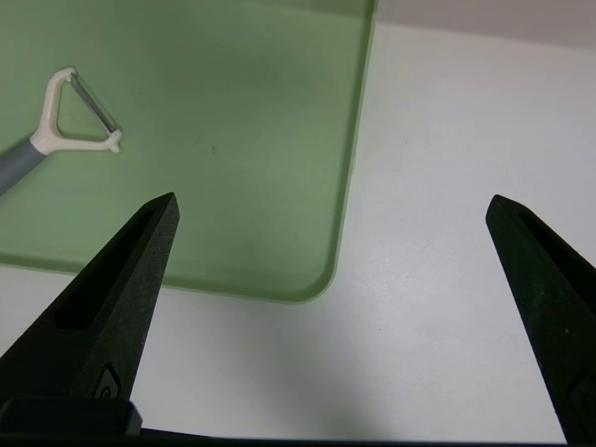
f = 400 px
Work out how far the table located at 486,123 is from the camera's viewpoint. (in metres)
0.318 m, roughly.
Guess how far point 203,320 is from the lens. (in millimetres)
I'd estimate 344 mm.
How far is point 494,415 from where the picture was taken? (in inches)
14.1 in from the camera.
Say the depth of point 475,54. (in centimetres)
That's 31.0 cm.
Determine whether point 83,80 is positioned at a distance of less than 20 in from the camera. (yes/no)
Yes.
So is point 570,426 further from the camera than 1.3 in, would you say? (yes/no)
Yes.
